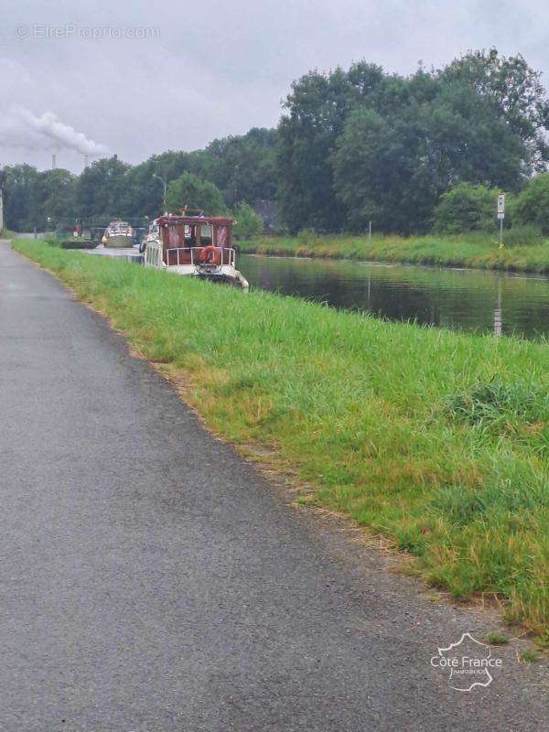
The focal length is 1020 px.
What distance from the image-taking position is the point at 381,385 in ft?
29.0

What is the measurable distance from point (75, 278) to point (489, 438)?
2283 centimetres

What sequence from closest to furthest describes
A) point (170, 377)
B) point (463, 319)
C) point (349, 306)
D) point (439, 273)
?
1. point (170, 377)
2. point (463, 319)
3. point (349, 306)
4. point (439, 273)

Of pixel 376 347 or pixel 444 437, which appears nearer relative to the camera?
pixel 444 437

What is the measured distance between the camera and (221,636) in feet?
13.3

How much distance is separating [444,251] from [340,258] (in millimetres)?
14375

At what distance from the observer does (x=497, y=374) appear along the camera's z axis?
8453 millimetres

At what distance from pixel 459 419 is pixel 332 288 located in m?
27.0

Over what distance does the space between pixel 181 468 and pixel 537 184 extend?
52059mm

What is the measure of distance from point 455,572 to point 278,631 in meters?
1.01

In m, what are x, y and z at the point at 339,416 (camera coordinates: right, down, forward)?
(0.49, 0.38, 7.68)

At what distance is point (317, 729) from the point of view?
331 cm

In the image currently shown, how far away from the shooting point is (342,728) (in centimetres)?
333

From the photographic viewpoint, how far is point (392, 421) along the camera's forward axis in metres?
7.38

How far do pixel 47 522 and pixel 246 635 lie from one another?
1.85 metres

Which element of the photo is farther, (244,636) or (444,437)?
(444,437)

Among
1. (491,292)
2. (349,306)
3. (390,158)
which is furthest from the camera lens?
(390,158)

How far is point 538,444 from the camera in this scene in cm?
662

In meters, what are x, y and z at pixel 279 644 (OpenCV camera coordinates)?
(0.02, 1.08, 3.97)

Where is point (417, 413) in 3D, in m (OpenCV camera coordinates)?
(1.08, 0.36, 7.74)

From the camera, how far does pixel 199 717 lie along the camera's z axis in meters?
3.38

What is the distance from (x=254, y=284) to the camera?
3784 centimetres
